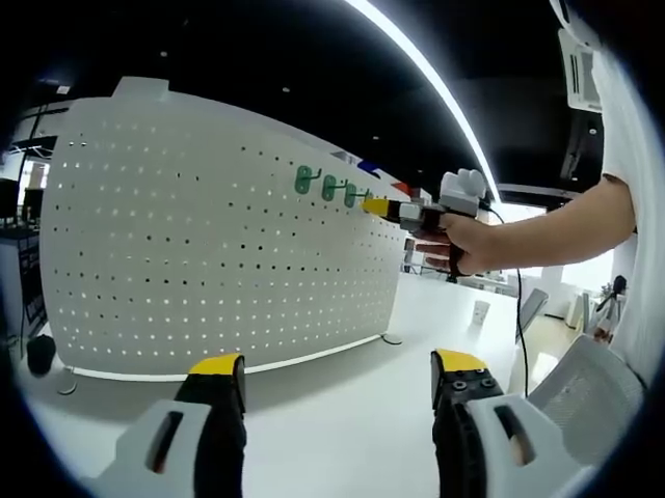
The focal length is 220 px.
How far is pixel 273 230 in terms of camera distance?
0.992ft

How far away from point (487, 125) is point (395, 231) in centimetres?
313.0

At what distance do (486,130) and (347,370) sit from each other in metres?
3.531

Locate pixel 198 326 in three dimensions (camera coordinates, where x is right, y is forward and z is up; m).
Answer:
(-0.185, 0.244, -0.099)

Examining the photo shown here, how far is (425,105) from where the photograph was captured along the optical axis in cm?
222.7

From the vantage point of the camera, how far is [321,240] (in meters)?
0.362

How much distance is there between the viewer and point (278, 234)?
0.309 meters

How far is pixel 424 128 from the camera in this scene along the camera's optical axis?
273.9 centimetres

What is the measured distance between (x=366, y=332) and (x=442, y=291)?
3.525ft

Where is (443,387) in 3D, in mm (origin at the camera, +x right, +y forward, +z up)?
(46, 73, -57)

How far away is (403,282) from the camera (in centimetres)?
149.5

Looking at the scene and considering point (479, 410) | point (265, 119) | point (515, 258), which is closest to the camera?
point (479, 410)

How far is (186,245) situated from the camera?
0.223m

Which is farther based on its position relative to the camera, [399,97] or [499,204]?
[499,204]

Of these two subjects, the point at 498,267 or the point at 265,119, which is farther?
the point at 265,119

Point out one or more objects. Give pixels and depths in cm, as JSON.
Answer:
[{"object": "white table", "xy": [343, 415], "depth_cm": 24.3}, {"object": "upright white pegboard", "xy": [208, 239], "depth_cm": 24.2}]

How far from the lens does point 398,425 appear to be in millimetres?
224

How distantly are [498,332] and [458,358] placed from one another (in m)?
0.777
